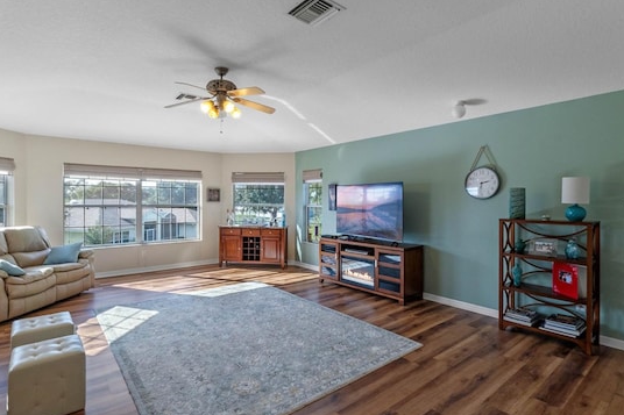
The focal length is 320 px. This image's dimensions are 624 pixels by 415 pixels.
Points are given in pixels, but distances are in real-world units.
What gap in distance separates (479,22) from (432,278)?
3.33 m

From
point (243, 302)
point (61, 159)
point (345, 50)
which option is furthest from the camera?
point (61, 159)

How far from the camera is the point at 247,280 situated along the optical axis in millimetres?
5521

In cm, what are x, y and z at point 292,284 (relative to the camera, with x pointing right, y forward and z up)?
(-34, 536, -128)

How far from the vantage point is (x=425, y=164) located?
15.4 ft

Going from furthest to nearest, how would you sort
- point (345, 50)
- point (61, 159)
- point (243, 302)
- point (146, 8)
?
1. point (61, 159)
2. point (243, 302)
3. point (345, 50)
4. point (146, 8)

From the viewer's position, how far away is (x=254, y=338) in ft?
10.6

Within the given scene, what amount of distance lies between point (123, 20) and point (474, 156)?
401cm

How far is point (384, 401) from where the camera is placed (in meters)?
2.33

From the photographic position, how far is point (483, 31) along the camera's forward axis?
2.40 m

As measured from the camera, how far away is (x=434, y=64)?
2879 millimetres

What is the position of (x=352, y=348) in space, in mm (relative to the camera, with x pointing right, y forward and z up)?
(372, 3095, -1338)

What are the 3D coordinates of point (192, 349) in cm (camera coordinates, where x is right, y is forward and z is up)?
(-113, 296, -133)

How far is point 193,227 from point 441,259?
192 inches

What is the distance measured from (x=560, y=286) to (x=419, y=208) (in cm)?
186

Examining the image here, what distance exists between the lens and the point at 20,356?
200cm

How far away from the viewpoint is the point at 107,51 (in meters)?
2.51

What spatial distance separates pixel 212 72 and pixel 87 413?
287 cm

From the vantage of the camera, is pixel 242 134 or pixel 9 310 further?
pixel 242 134

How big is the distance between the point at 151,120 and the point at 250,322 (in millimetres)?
3147

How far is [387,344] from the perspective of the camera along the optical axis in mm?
3188

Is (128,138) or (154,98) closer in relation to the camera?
(154,98)
